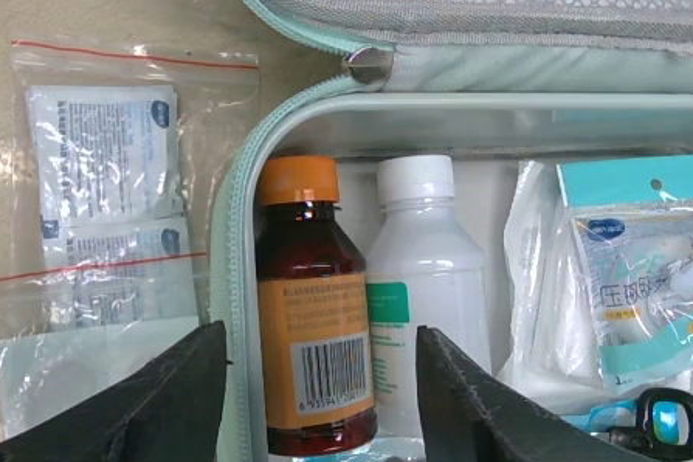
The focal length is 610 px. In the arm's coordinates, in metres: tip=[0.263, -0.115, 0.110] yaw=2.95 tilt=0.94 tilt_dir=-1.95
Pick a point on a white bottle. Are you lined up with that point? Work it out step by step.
White bottle: pixel (424, 261)
Going straight down, the gripper lands at: (286, 326)
Gap right in the picture ≈ 0.048 m
Gap up in the picture ≈ 0.021 m
Picture right, in the arm's axes = (cos(yaw), sin(yaw)) = (cos(2.95), sin(2.95)) = (-0.982, 0.190)
Picture up, in the arm's axes = (-sin(yaw), cos(yaw)) = (-0.190, -0.982)
Move = gap right × picture right + gap up × picture up = 0.048 × (-0.982, 0.190) + 0.021 × (-0.190, -0.982) = (-0.051, -0.012) m
New position = tip + move = (0.263, -0.115) + (-0.051, -0.012) = (0.212, -0.127) m
Length of the move = √((-0.051)² + (-0.012)²) = 0.052 m
Lined up (within 0.02 m)? 0.052 ≥ 0.02, so no
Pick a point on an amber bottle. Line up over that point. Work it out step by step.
Amber bottle: pixel (309, 265)
Going straight down, the gripper lands at: (286, 326)
Gap right in the picture ≈ 0.006 m
Gap up in the picture ≈ 0.020 m
Picture right, in the arm's axes = (cos(yaw), sin(yaw)) = (cos(2.95), sin(2.95)) = (-0.982, 0.190)
Picture up, in the arm's axes = (-sin(yaw), cos(yaw)) = (-0.190, -0.982)
Move = gap right × picture right + gap up × picture up = 0.006 × (-0.982, 0.190) + 0.020 × (-0.190, -0.982) = (-0.010, -0.019) m
New position = tip + move = (0.263, -0.115) + (-0.010, -0.019) = (0.253, -0.134) m
Length of the move = √((-0.010)² + (-0.019)²) = 0.021 m
Lined up already (within 0.02 m)? 0.021 ≥ 0.02, so no
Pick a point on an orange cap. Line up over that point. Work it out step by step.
Orange cap: pixel (289, 179)
Going straight down, the gripper lands at: (286, 326)
Gap right in the picture ≈ 0.001 m
Gap up in the picture ≈ 0.048 m
Picture right, in the arm's axes = (cos(yaw), sin(yaw)) = (cos(2.95), sin(2.95)) = (-0.982, 0.190)
Picture up, in the arm's axes = (-sin(yaw), cos(yaw)) = (-0.190, -0.982)
Move = gap right × picture right + gap up × picture up = 0.001 × (-0.982, 0.190) + 0.048 × (-0.190, -0.982) = (-0.010, -0.047) m
New position = tip + move = (0.263, -0.115) + (-0.010, -0.047) = (0.253, -0.162) m
Length of the move = √((-0.010)² + (-0.047)²) = 0.048 m
Lined up already (within 0.02 m)? 0.048 ≥ 0.02, so no
